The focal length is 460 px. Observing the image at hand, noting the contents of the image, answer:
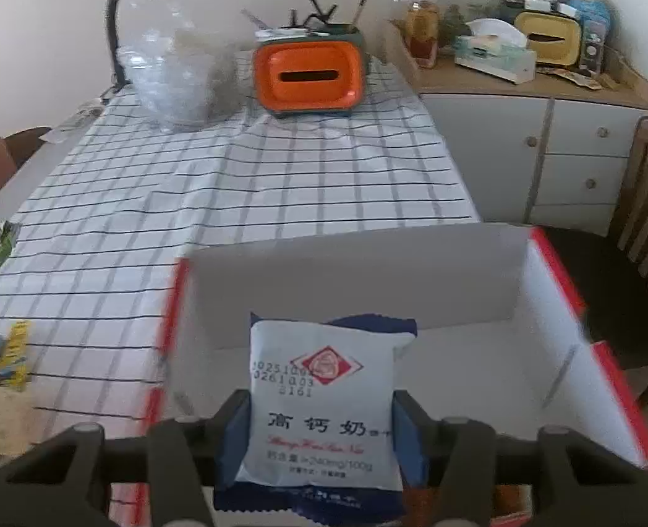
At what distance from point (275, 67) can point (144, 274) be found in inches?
17.27

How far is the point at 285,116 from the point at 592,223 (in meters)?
0.799

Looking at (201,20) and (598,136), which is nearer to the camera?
(598,136)

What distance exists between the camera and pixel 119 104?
0.916 meters

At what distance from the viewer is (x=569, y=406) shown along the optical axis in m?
0.285

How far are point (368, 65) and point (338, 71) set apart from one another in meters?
0.062

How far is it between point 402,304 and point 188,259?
0.179 m

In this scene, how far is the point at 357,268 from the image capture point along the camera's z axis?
0.359 m

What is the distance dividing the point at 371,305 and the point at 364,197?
9.07 inches

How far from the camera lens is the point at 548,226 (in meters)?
1.044

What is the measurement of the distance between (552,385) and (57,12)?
52.57 inches

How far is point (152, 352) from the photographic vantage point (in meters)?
0.405

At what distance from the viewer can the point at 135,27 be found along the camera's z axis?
1006 mm

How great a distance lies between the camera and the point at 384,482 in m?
0.125

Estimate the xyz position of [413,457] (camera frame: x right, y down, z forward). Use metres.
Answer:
(0.021, 0.045, 0.100)

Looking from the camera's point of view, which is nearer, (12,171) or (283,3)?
(12,171)

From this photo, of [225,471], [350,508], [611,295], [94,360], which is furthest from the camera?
[611,295]

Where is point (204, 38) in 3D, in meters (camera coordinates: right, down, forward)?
(-0.215, -0.410, 0.747)

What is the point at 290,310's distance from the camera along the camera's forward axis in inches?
14.95

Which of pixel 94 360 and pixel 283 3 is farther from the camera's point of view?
pixel 283 3

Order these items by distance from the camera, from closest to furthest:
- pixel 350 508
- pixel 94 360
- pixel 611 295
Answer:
pixel 350 508
pixel 94 360
pixel 611 295

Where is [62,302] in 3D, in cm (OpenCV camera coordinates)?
(-29.9, 4.0, 46.6)

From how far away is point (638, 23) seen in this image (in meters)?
0.835
